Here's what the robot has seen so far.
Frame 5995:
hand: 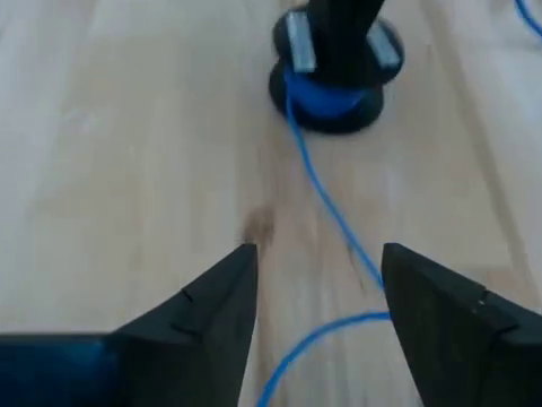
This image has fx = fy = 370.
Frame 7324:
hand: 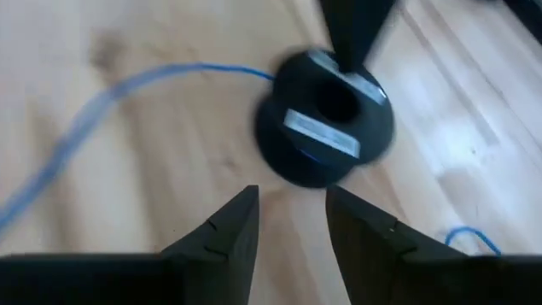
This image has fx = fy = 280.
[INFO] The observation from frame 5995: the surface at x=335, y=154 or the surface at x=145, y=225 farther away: the surface at x=335, y=154
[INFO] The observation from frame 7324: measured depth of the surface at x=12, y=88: 4.9 in
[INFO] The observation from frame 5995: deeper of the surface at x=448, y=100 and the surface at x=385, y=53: the surface at x=448, y=100
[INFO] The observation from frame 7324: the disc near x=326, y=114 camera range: 4.8 in
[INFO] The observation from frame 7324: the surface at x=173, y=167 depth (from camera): 5.1 in
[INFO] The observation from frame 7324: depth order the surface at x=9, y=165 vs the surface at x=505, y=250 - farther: the surface at x=505, y=250
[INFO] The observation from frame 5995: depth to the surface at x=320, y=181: 7.3 in
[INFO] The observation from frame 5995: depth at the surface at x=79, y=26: 9.2 in
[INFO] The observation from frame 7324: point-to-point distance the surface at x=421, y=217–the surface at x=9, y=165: 8.1 in
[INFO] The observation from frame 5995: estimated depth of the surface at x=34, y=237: 6.4 in
